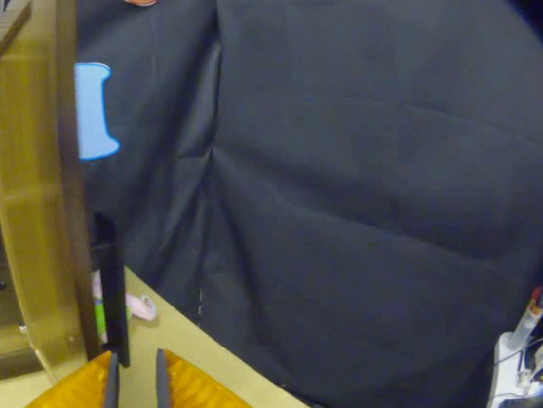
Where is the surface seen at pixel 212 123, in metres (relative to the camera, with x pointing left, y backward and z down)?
(0.187, -1.033, -0.312)

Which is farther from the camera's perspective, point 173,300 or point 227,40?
point 173,300

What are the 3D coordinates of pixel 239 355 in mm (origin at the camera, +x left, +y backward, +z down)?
(85, -1221, 733)

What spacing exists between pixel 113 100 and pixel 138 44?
0.228m

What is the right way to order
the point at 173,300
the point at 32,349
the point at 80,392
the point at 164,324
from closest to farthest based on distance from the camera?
the point at 80,392 < the point at 32,349 < the point at 164,324 < the point at 173,300

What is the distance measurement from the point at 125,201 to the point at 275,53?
0.692m

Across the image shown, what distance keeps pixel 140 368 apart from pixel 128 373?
0.028 m

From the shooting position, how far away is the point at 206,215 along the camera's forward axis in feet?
3.724

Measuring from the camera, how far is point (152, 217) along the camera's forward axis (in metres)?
0.951

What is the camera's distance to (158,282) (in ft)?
3.424

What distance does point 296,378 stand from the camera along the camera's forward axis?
1.056 m

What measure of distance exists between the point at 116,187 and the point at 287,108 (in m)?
0.566

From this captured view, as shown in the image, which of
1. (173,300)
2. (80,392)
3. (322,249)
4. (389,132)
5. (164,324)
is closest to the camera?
(80,392)

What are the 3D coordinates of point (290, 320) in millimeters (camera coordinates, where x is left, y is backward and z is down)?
(-91, -1026, 441)

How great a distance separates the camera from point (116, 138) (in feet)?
2.574

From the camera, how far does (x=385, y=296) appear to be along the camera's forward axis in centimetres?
82.0

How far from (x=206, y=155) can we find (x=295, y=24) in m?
0.592

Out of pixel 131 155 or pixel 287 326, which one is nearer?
pixel 131 155

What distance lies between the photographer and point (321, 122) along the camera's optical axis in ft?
2.720

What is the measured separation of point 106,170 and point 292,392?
1179mm

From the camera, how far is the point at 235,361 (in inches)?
21.37

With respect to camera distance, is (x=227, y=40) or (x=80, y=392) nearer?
(x=80, y=392)

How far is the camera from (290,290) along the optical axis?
1.000 metres
